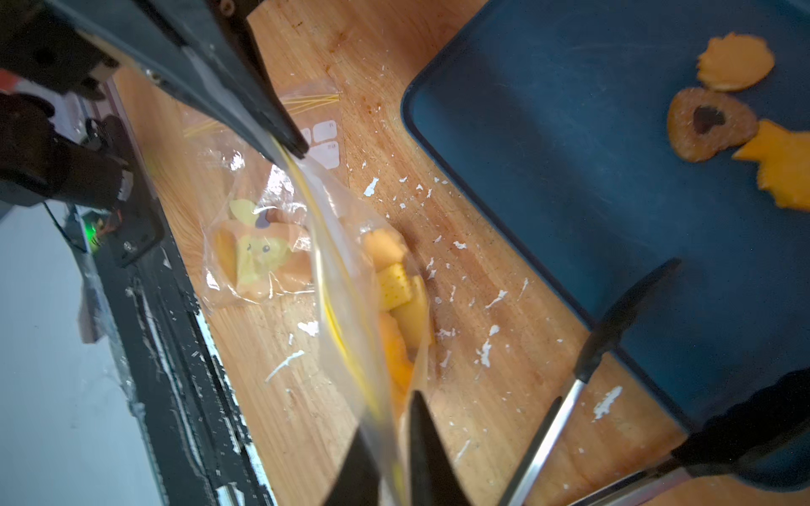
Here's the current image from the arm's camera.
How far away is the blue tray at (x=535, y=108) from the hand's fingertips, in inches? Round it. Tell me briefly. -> Measured from the fingertips, the blue tray at (x=535, y=108) is 10 in away.
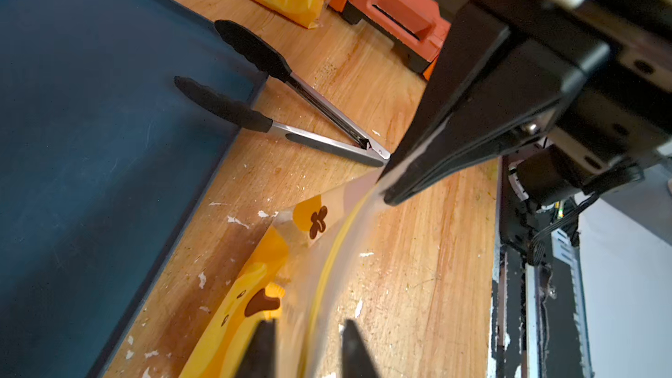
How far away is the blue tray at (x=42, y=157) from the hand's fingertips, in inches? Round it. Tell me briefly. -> Measured from the fingertips, the blue tray at (x=42, y=157) is 10 in away.
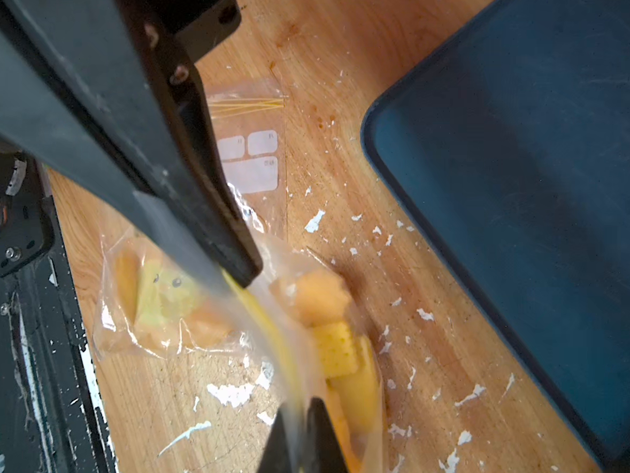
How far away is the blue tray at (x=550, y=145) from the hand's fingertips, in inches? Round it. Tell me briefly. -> Measured from the fingertips, the blue tray at (x=550, y=145) is 10 in away.
